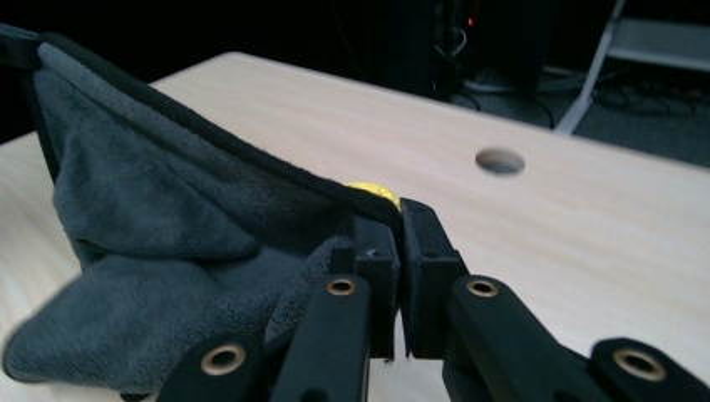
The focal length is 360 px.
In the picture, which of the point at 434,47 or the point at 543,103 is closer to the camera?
the point at 434,47

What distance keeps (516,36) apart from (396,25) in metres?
0.554

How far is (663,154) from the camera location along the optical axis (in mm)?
1454

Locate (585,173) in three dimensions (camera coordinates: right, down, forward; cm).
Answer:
(22.8, -2.8, 35.4)

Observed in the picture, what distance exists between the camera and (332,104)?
0.501 m

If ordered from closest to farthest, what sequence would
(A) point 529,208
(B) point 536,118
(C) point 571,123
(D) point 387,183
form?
(A) point 529,208, (D) point 387,183, (C) point 571,123, (B) point 536,118

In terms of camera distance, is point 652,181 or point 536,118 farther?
point 536,118

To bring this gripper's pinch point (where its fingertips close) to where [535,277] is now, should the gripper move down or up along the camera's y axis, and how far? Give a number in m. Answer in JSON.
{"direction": "down", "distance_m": 0.048}

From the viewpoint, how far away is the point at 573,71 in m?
2.051

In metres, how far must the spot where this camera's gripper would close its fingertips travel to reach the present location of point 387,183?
0.255

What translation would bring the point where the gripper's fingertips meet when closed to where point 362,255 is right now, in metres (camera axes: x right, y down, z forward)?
(-0.007, 0.003, -0.034)

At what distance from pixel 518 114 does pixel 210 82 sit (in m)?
1.624

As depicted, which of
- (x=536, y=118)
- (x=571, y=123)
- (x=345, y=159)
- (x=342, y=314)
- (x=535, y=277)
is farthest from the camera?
(x=536, y=118)

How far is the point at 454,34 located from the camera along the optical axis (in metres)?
1.825

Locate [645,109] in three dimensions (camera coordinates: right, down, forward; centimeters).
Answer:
(138.7, -43.9, 171.2)

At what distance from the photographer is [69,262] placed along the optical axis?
31.8cm

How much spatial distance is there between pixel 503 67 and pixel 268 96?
1638 millimetres

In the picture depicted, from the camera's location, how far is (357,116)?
46.9cm

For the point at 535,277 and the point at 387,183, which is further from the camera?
the point at 387,183

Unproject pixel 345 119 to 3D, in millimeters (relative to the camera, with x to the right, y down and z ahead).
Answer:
(-10, -105, 466)

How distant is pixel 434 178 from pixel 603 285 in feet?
0.548

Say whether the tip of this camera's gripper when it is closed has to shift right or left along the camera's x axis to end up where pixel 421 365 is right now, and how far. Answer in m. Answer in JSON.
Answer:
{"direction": "right", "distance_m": 0.034}

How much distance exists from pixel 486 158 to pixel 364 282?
1.145 feet

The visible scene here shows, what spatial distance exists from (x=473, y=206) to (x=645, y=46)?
177.2cm

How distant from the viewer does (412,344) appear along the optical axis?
0.261ft

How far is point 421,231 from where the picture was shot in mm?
86

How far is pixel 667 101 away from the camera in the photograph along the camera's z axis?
69.20 inches
